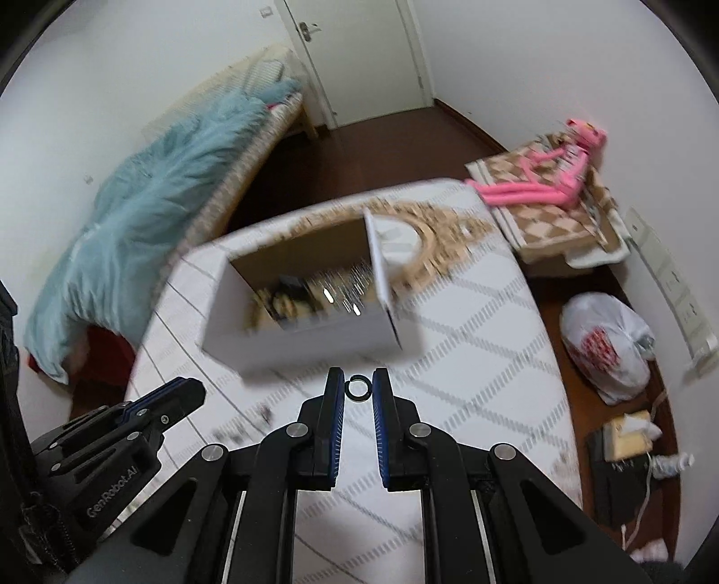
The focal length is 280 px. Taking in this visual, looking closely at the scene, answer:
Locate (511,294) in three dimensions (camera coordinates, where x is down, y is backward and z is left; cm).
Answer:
(-1.1, -24.4, -15.1)

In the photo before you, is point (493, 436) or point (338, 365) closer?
point (493, 436)

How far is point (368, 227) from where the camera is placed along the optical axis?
0.818 ft

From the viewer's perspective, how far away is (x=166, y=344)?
35.1 cm

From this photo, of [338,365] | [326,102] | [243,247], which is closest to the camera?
[338,365]

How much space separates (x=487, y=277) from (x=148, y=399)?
11.82 inches

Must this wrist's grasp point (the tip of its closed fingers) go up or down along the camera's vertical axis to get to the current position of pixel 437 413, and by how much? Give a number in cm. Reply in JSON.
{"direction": "down", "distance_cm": 5.0}

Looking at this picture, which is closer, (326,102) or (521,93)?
(521,93)

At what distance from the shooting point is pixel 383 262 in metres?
0.229

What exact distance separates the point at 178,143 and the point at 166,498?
2.026 m

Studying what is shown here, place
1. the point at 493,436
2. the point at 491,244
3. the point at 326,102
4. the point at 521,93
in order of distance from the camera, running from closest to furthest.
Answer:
the point at 493,436 → the point at 491,244 → the point at 521,93 → the point at 326,102

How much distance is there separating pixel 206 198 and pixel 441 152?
124.4 centimetres

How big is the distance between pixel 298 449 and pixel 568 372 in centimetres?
73.1

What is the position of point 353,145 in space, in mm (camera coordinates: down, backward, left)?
(-1101, -1678, 26)

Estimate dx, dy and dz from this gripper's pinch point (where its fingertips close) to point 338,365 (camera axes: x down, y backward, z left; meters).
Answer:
(0.019, -0.126, 0.019)

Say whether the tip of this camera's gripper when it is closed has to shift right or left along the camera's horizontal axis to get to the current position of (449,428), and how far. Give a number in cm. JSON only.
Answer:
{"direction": "right", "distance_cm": 7.1}

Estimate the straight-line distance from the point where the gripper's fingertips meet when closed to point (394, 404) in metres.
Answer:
0.043

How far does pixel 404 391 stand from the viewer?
22.4 cm

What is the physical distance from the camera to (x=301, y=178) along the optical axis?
1.559m

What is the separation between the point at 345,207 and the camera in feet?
1.332

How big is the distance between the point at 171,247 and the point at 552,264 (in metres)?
0.894

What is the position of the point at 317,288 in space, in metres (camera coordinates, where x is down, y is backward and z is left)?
(-0.020, -0.317, 0.047)

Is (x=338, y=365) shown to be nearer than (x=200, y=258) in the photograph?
Yes

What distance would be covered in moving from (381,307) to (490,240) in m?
0.183

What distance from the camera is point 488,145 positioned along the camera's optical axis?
1.245 meters

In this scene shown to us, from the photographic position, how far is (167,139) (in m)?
1.291

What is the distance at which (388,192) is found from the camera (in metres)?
0.400
